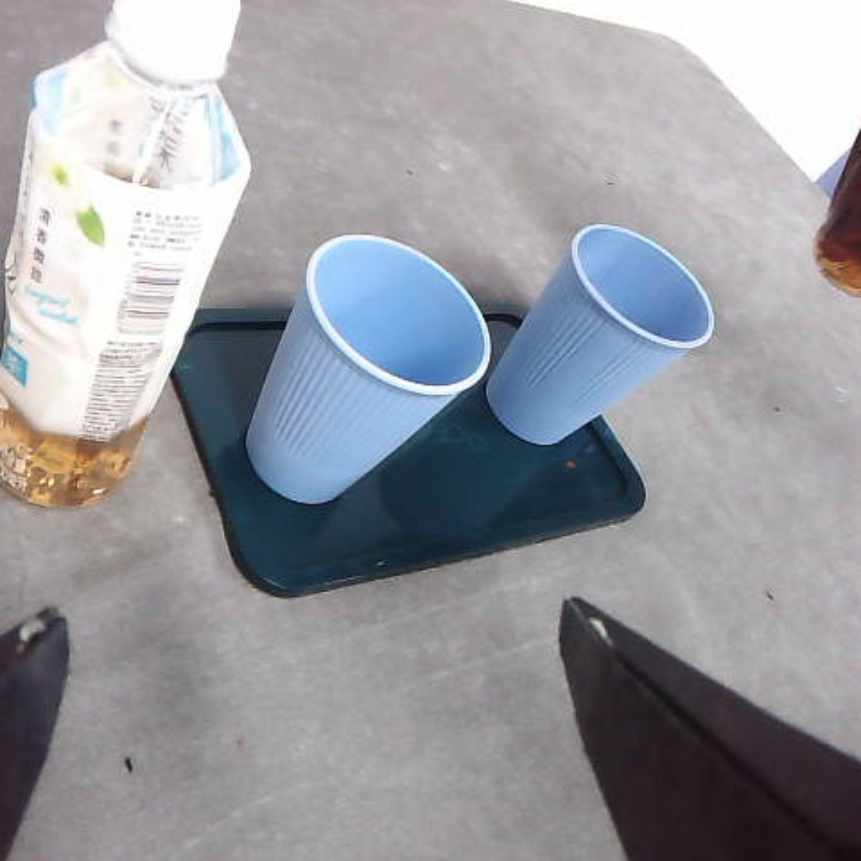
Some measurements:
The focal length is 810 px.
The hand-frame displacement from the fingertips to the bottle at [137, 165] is 2.0 in left, 2.4 in up and 5.3 in forward.
